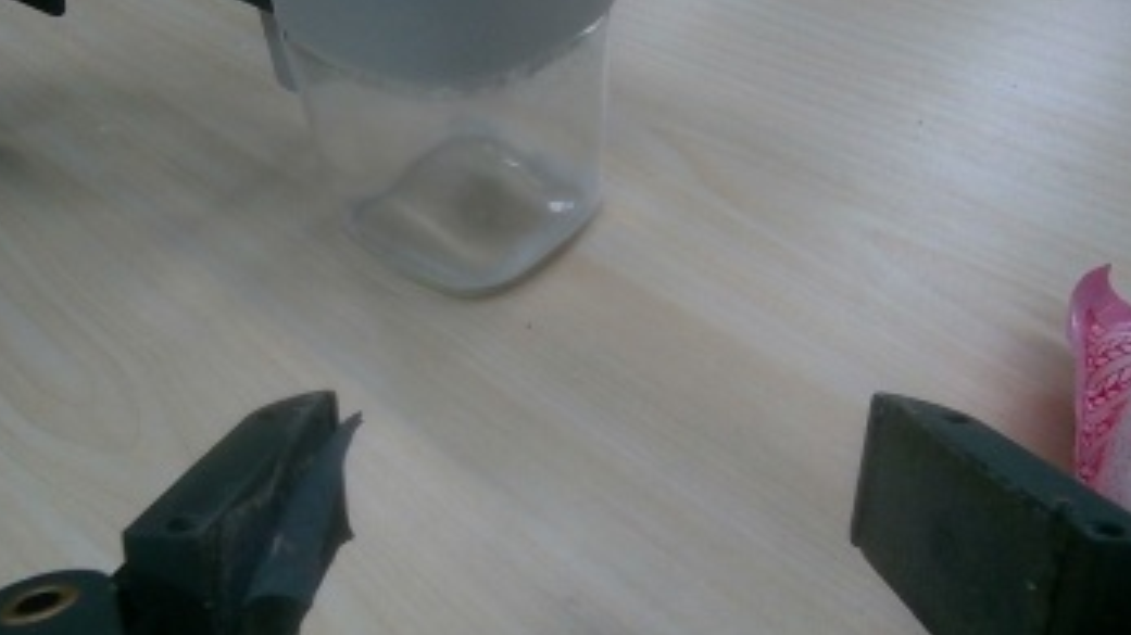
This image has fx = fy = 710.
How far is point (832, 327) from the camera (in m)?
0.20
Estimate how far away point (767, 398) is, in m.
0.18
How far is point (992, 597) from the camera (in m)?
0.07
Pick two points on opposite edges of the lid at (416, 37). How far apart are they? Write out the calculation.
Real size ≈ 6.6 cm
Opposite edges: (288, 37), (572, 37)
Size in the image = 572 − 288 = 284 px
